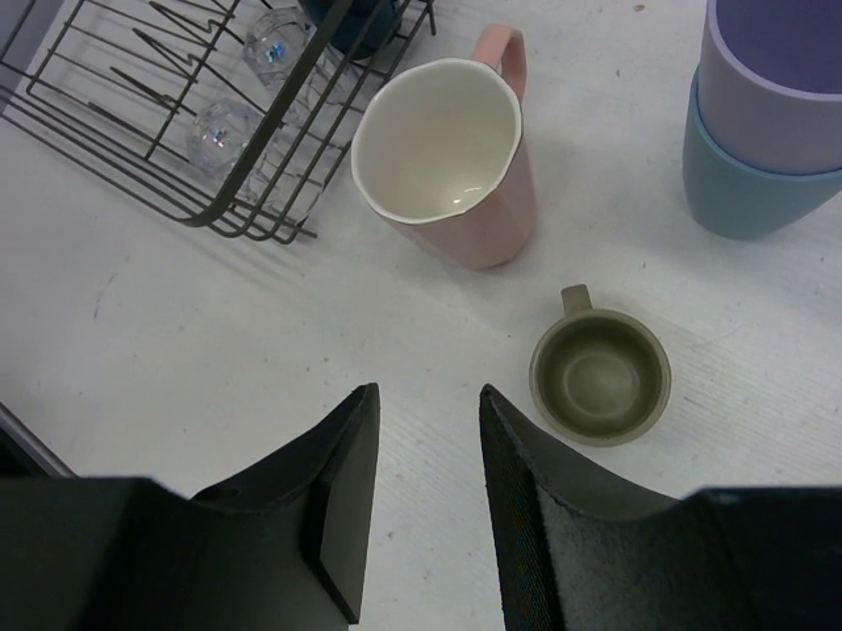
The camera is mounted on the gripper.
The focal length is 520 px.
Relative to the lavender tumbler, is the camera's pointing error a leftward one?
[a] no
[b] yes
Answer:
b
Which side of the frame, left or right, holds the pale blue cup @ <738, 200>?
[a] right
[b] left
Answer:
a
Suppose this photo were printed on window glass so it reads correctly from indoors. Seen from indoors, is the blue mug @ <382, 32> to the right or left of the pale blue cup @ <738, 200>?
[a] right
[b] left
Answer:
b
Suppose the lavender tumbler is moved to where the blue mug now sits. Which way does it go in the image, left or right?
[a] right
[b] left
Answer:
b
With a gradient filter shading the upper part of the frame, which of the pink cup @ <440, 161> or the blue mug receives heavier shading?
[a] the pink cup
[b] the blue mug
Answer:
b
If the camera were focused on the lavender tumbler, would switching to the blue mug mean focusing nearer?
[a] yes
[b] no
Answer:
b
